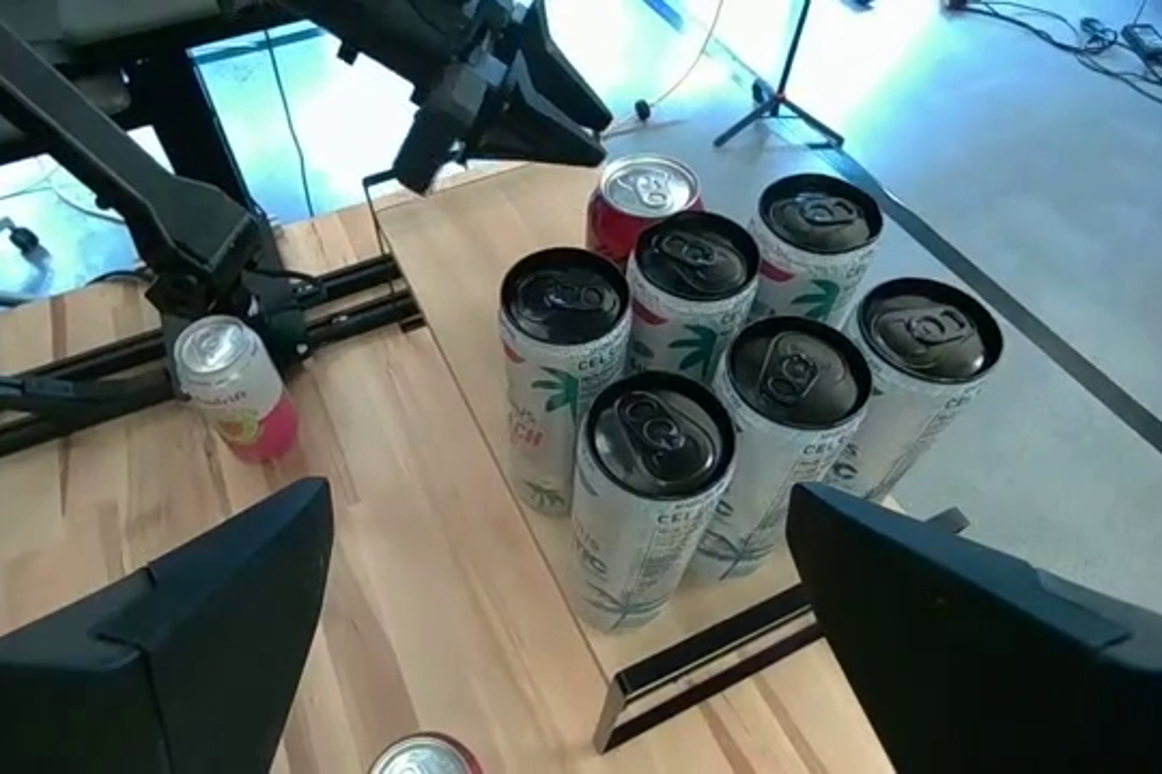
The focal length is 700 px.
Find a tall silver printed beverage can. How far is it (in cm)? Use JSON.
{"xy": [564, 291], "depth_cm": 29.6}
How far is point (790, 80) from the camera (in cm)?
240.8
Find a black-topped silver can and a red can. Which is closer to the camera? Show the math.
Black-topped silver can: at (792, 377), depth ≈ 26.4 cm
Red can: at (650, 185), depth ≈ 38.2 cm
Depths: 26.4 < 38.2
Closer to the camera: black-topped silver can
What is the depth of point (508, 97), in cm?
34.4
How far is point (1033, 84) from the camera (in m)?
2.336
